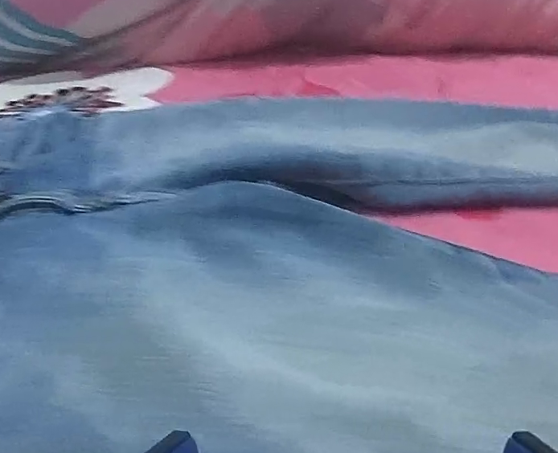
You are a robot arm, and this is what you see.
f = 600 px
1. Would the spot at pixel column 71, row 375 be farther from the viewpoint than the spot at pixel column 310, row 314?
no
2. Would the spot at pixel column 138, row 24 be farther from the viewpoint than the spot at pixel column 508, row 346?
yes
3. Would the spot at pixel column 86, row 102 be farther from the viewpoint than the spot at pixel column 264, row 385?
yes
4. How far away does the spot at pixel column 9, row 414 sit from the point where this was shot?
approximately 19.0 cm
